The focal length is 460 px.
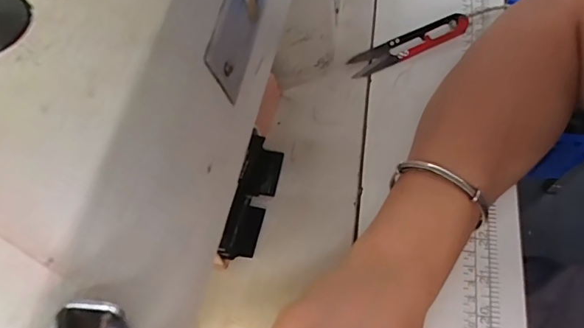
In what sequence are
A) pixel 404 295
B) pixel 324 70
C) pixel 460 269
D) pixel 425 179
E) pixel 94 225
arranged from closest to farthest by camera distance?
pixel 94 225, pixel 404 295, pixel 425 179, pixel 460 269, pixel 324 70

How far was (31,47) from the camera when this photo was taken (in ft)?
0.360

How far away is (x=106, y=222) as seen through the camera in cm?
10.4

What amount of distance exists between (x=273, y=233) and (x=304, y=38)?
0.140 metres

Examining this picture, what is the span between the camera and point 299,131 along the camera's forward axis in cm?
35.1

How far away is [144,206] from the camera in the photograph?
0.114 meters

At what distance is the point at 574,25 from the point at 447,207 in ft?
0.471

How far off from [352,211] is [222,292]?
0.102 meters

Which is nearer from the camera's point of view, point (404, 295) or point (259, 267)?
point (404, 295)

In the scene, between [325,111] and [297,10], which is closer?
[297,10]

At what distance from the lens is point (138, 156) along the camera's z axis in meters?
0.112

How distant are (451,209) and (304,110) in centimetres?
14.9

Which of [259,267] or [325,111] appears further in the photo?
[325,111]

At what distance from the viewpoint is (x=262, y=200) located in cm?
32.8

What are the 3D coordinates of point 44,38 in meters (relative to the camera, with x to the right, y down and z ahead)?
(-0.054, -0.028, 0.111)

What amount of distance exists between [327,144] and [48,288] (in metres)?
0.265

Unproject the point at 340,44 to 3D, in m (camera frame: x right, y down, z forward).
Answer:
(0.040, -0.097, 0.374)

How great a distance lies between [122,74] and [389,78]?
0.281 metres

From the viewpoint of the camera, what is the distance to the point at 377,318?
22.4cm

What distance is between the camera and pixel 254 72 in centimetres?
16.8

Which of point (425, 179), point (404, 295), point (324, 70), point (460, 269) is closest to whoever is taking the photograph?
point (404, 295)

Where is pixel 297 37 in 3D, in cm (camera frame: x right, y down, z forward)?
(0.5, -9.0, 33.2)

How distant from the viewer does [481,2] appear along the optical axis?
1.272ft
